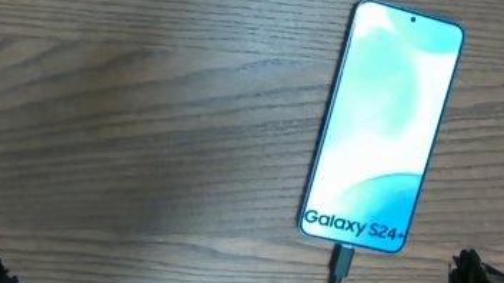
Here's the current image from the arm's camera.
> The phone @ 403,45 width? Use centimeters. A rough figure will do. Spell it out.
seven centimetres
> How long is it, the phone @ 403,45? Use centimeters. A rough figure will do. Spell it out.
sixteen centimetres
